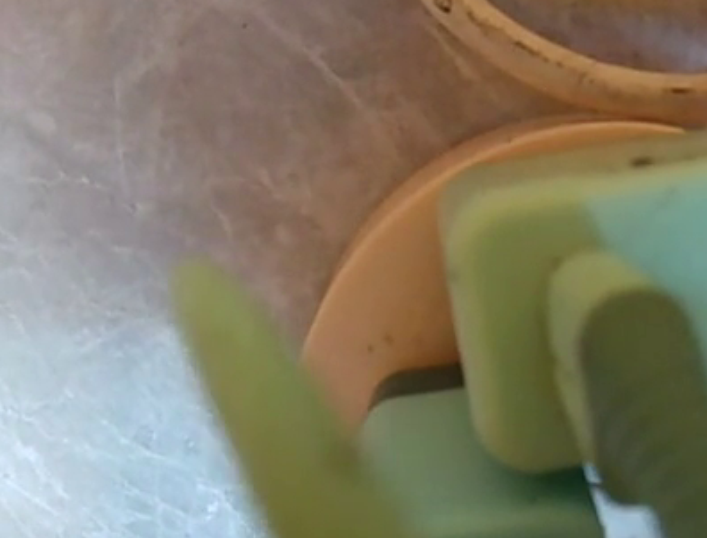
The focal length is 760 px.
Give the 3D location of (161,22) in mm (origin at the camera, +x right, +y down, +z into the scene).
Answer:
(-37, -44, 131)

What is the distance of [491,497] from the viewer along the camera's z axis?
0.227ft

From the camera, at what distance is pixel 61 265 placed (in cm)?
14.3

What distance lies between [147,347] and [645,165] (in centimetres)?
10.8

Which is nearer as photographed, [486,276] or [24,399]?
[486,276]

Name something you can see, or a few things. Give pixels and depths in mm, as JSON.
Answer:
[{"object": "larger green plug", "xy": [663, 263], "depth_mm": 62}]

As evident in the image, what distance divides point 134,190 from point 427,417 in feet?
0.26

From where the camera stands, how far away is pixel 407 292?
106mm

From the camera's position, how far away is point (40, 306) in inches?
5.73

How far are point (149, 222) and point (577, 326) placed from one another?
99 millimetres

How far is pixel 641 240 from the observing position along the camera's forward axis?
0.202 feet

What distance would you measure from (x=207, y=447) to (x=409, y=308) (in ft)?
0.21

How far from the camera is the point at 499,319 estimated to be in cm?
6.6

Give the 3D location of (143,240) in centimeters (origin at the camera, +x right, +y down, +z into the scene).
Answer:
(-4.0, -0.5, 14.0)

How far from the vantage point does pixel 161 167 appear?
0.14 metres

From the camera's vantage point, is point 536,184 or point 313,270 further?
point 313,270

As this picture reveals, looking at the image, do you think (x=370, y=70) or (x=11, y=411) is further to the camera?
(x=11, y=411)

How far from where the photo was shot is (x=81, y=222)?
5.54 inches
